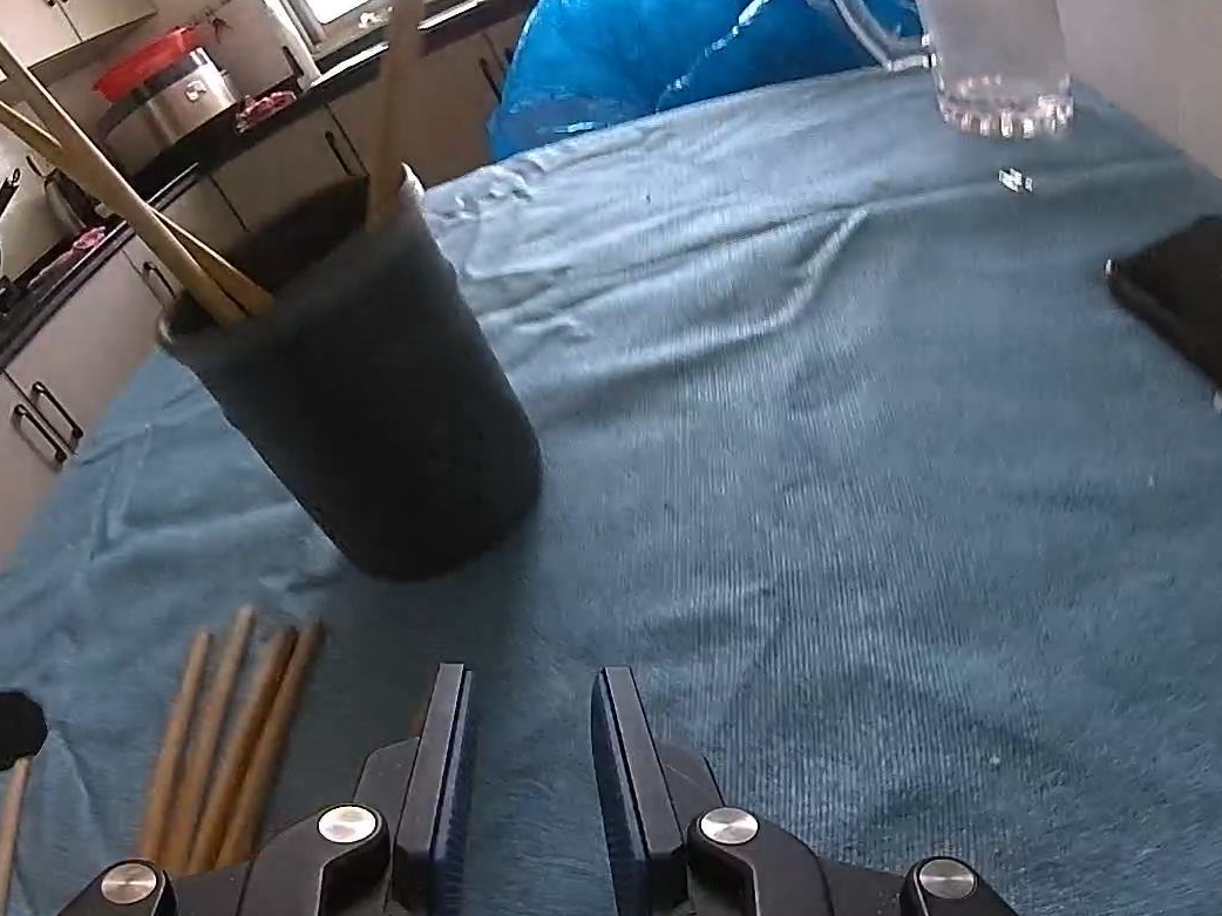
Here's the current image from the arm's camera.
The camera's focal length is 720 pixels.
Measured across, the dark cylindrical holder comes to seven centimetres.
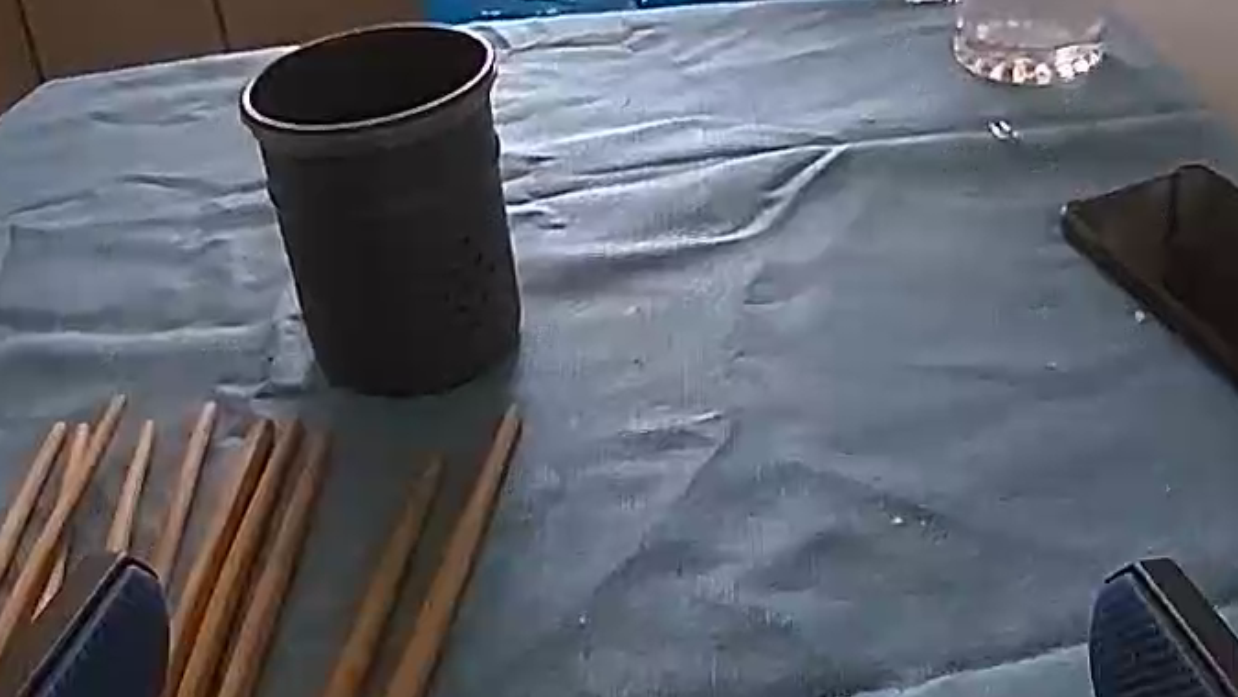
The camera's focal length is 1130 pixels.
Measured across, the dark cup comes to seven centimetres.
